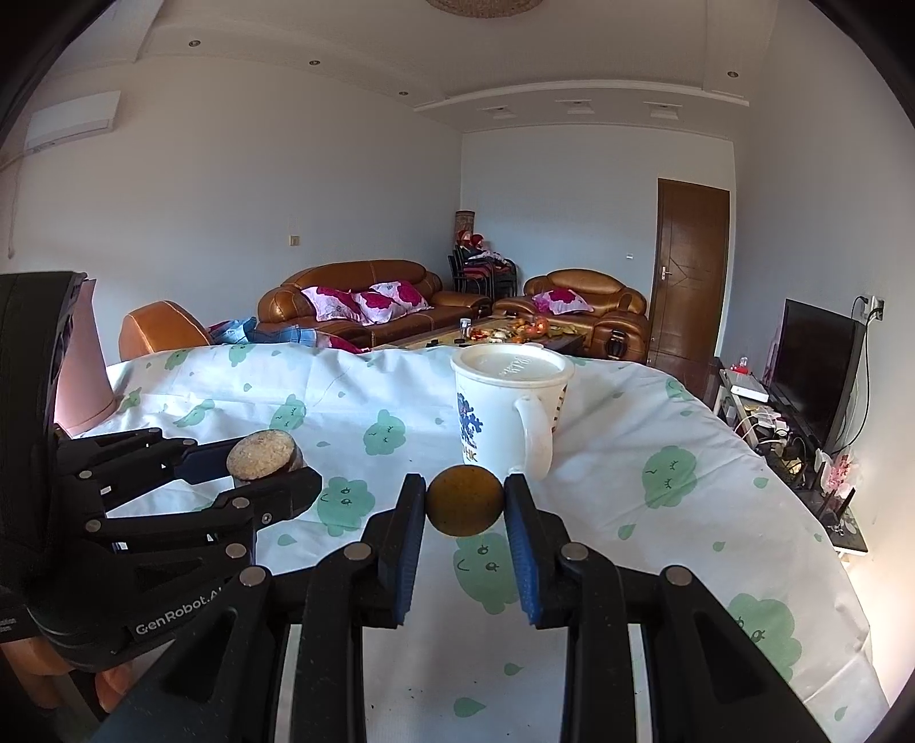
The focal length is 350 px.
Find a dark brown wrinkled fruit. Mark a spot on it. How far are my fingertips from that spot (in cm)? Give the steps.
Where the fingertips would meet: at (464, 490), depth ≈ 12.9 cm
Dark brown wrinkled fruit: at (465, 499), depth ≈ 11.1 cm
Ahead = object depth − fingertip depth = 11.1 − 12.9 = -1.8 cm
Right of the fingertips ≈ 0.0 cm
Down from the fingertips ≈ -0.2 cm
Distance = √(ahead² + right² + down²) = √((-1.8)² + 0.0² + (-0.2)²) = 1.8 cm
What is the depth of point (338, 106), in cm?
238.6
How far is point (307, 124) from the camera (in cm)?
222.6
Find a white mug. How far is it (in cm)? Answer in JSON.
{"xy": [509, 385], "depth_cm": 23.8}
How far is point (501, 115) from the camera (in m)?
3.251
